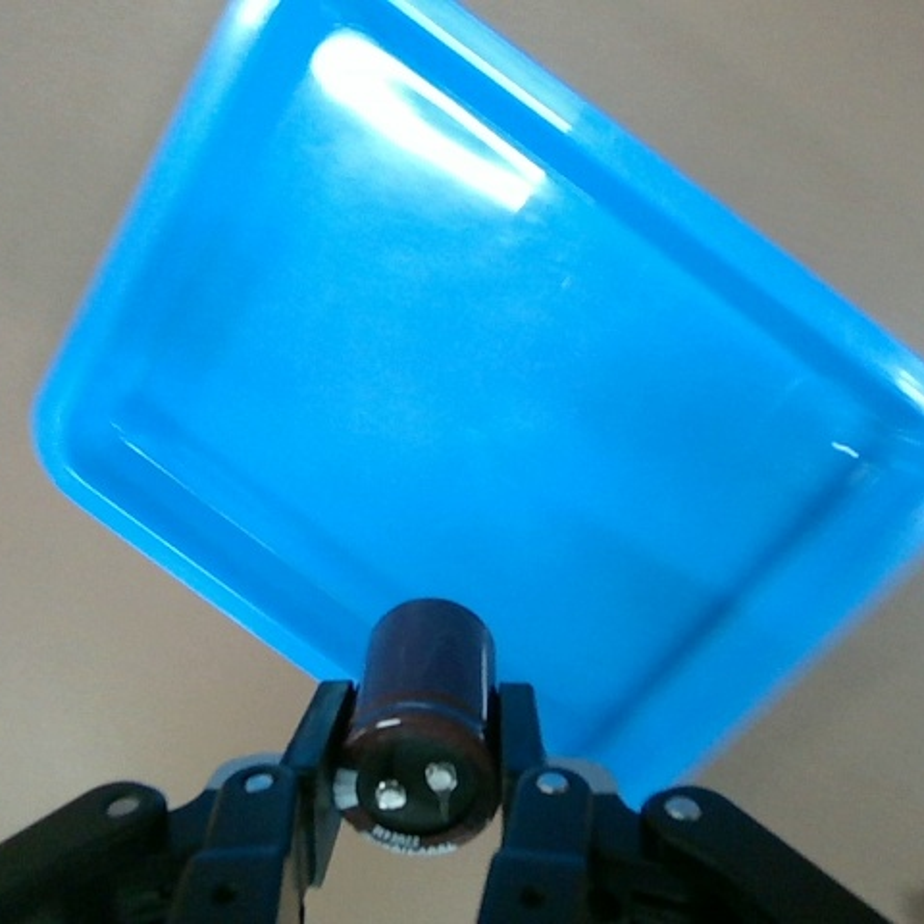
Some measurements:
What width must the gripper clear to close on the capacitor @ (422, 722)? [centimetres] 2.5
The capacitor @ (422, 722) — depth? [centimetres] 12.7
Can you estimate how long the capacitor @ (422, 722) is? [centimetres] 5.0
